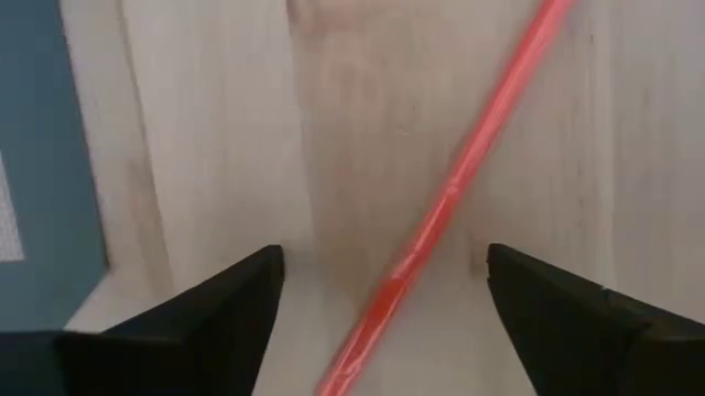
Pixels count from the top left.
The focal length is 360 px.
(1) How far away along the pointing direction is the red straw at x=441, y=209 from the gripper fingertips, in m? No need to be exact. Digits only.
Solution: 0.01
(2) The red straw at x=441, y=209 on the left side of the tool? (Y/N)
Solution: N
